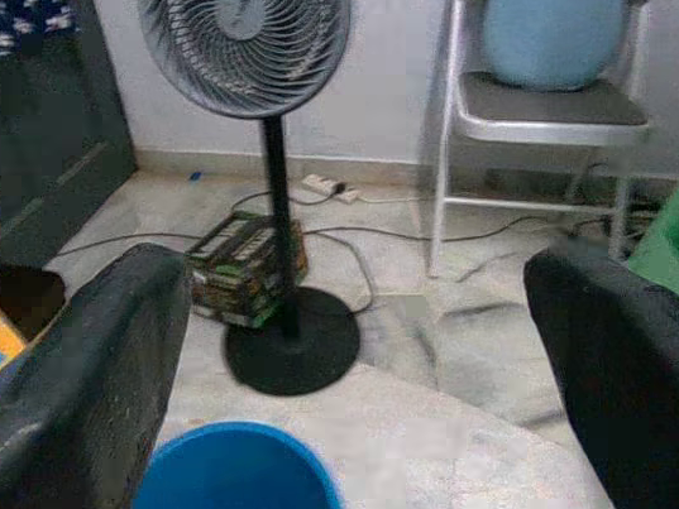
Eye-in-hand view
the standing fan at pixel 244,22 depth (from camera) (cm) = 59
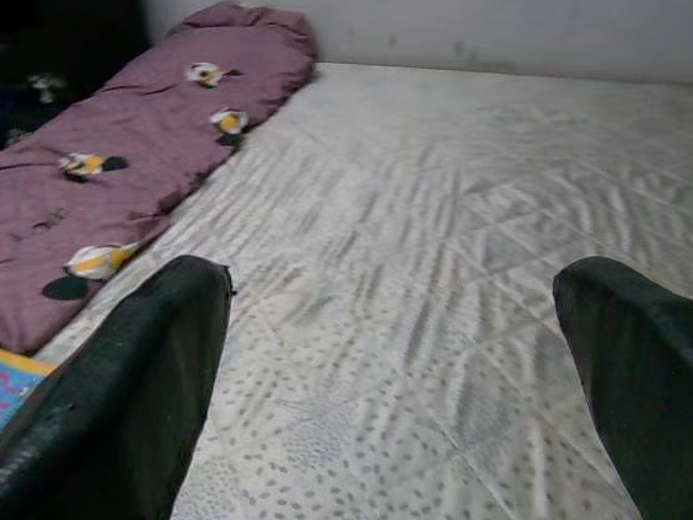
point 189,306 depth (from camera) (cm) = 8
